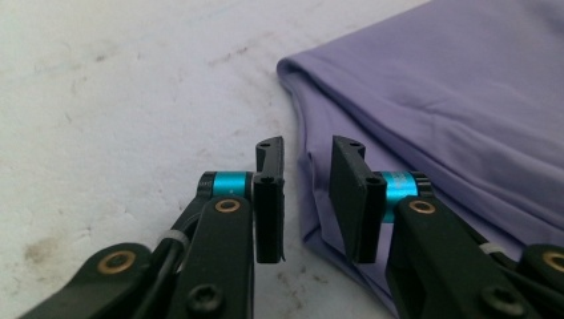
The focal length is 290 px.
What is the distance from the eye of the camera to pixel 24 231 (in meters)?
0.103

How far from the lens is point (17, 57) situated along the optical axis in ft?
0.480

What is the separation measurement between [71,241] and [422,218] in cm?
11.6

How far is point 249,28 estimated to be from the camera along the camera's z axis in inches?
7.08

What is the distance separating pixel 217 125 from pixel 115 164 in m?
0.047

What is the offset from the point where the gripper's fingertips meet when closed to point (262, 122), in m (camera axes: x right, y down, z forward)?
(-0.019, -0.020, 0.031)

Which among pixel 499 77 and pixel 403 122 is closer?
pixel 403 122

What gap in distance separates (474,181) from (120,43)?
195 mm

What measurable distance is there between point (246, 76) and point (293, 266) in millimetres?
102

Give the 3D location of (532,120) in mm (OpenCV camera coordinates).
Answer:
(145, -23, 166)

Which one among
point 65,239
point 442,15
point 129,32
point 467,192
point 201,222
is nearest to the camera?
point 201,222

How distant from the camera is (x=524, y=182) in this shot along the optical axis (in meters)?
0.130

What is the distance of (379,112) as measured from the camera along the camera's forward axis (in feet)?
0.474

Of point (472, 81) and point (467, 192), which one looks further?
point (472, 81)

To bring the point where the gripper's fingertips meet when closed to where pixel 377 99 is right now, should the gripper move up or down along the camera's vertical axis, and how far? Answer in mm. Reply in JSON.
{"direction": "up", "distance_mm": 34}

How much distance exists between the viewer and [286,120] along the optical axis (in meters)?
0.144

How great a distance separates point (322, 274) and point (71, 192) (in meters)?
0.103

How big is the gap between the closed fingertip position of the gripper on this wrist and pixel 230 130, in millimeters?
46

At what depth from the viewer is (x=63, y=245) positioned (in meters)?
0.103

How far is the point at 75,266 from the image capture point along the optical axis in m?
0.100

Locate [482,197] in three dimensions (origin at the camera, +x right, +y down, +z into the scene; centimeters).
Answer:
(8.5, 1.6, 12.2)

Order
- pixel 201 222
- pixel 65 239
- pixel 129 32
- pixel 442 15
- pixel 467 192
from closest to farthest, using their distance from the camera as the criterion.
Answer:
pixel 201 222, pixel 65 239, pixel 467 192, pixel 129 32, pixel 442 15

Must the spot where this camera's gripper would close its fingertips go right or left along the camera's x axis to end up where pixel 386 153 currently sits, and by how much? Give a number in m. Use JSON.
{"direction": "right", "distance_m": 0.039}

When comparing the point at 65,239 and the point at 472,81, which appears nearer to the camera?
the point at 65,239

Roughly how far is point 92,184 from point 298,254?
8.7 centimetres

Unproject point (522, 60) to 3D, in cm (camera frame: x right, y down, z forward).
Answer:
(16.1, -6.7, 19.2)

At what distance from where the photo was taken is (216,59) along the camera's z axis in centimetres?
16.2
